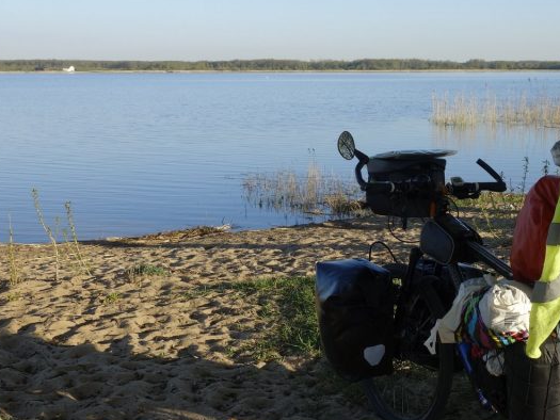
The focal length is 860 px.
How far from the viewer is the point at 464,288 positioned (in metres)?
3.34

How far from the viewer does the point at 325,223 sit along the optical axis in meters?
13.2

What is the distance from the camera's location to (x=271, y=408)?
4693 mm

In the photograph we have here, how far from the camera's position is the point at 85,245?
12.3 meters

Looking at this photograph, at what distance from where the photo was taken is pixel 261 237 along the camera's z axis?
12.1m

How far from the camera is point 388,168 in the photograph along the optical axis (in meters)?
4.21

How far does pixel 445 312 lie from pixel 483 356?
0.61 m

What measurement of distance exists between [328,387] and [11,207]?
12.9 metres

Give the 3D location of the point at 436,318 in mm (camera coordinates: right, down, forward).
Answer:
(742, 513, 4034)

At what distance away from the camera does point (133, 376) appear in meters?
5.35

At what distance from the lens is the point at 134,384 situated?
513 centimetres

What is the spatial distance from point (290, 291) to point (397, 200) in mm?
3181

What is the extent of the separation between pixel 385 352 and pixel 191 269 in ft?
16.1

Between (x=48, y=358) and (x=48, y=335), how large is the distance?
24.2 inches

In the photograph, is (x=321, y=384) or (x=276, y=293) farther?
(x=276, y=293)

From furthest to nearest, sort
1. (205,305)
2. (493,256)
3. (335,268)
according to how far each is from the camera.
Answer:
(205,305)
(335,268)
(493,256)

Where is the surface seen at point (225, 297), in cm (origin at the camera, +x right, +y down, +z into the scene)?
(-45, 74, 726)

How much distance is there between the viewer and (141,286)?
7.91 m

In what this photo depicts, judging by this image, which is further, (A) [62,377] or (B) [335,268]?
(A) [62,377]

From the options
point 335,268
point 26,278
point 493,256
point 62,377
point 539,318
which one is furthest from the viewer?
point 26,278

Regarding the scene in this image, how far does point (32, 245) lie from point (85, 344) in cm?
667

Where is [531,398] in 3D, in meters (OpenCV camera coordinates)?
(0.91, 0.68, 3.04)
